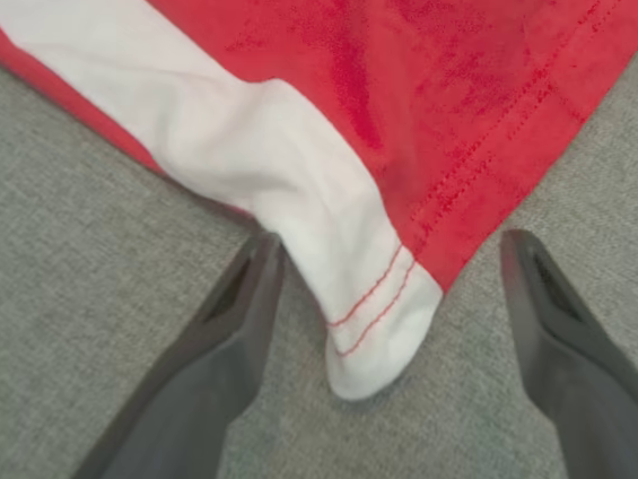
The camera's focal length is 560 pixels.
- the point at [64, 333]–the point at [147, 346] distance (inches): 0.7
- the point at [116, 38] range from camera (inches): 5.6
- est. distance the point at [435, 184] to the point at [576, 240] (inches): 1.5
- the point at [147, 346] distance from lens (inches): 4.8
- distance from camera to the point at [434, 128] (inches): 5.1
